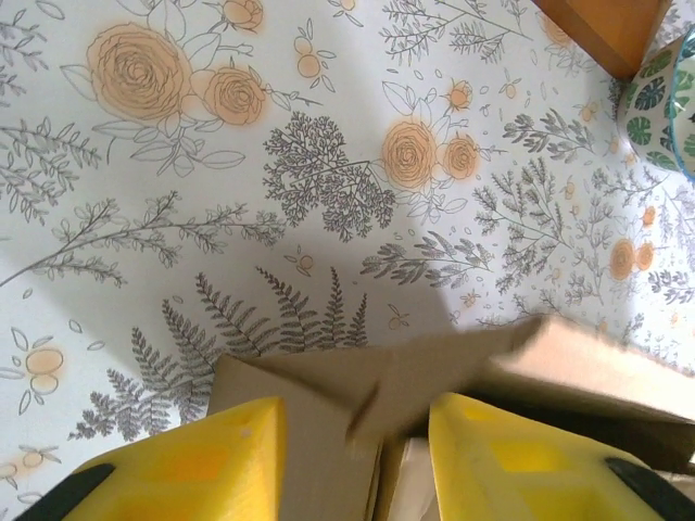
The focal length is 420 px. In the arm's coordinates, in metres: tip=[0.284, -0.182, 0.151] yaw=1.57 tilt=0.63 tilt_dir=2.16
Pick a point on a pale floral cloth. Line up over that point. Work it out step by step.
Pale floral cloth: pixel (250, 178)
Where the gripper would land: (214, 305)
Gap right in the picture ≈ 0.021 m
Gap up in the picture ≈ 0.062 m
Picture right, in the arm's axes = (cos(yaw), sin(yaw)) = (cos(1.57), sin(1.57)) = (0.001, 1.000)
Picture up, in the arm's axes = (-sin(yaw), cos(yaw)) = (-1.000, 0.001)
Move = gap right × picture right + gap up × picture up = 0.021 × (0.001, 1.000) + 0.062 × (-1.000, 0.001) = (-0.062, 0.021) m
Target = tip + move = (0.284, -0.182) + (-0.062, 0.021) = (0.222, -0.161) m
Distance to move = √((-0.062)² + 0.021²) = 0.065 m
Lined up before the move (within 0.02 m)? 0.065 ≥ 0.02, so no
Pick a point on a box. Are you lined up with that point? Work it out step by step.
Box: pixel (614, 29)
Where the gripper would land: (214, 305)
Gap right in the picture ≈ 0.293 m
Gap up in the picture ≈ 0.175 m
Picture right, in the arm's axes = (cos(yaw), sin(yaw)) = (cos(1.57), sin(1.57)) = (0.001, 1.000)
Picture up, in the arm's axes = (-sin(yaw), cos(yaw)) = (-1.000, 0.001)
Move = gap right × picture right + gap up × picture up = 0.293 × (0.001, 1.000) + 0.175 × (-1.000, 0.001) = (-0.175, 0.293) m
Target = tip + move = (0.284, -0.182) + (-0.175, 0.293) = (0.109, 0.111) m
Distance to move = √((-0.175)² + 0.293²) = 0.341 m
Lined up (within 0.02 m)? 0.341 ≥ 0.02, so no
